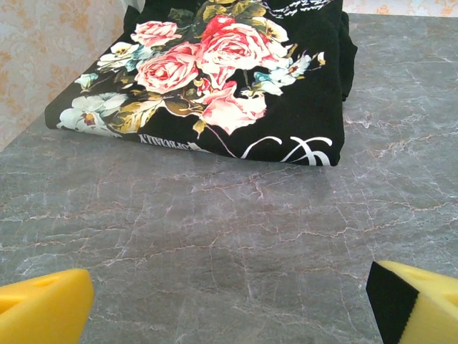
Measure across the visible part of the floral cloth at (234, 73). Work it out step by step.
Physical size ≈ 24.1 cm
Opposite edges: (98, 60), (350, 85)
Apparent size = √((350 − 98)² + (85 − 60)²) = 253 px
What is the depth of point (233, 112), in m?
0.213
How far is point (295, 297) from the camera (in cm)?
15.1
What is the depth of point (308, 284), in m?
0.155
